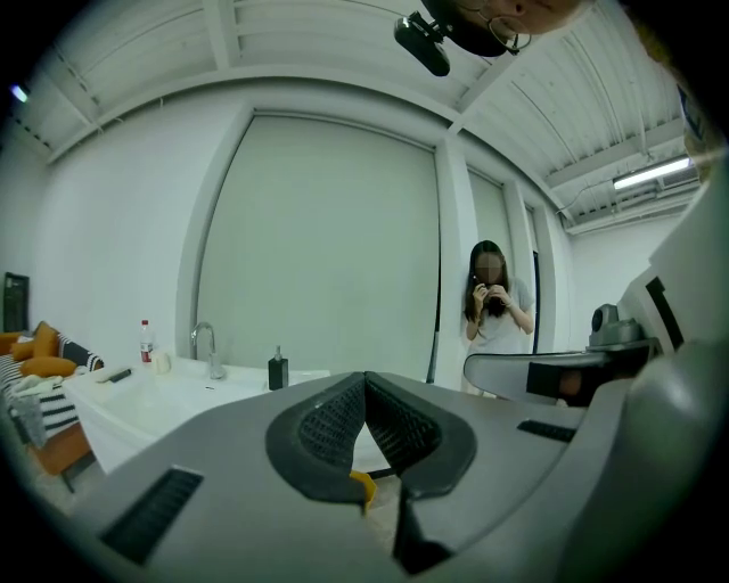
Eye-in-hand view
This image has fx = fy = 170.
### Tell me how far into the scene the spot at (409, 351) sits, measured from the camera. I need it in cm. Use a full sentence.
The camera's distance to the spot at (409, 351) comes out to 122.3 cm.

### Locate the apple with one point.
I can't tell, because I don't see any apple.

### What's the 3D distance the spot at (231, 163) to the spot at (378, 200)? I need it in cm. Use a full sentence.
The distance from the spot at (231, 163) to the spot at (378, 200) is 116.3 cm.

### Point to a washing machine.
I can't answer that: there isn't a washing machine in the photo.

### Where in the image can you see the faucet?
(216, 367)

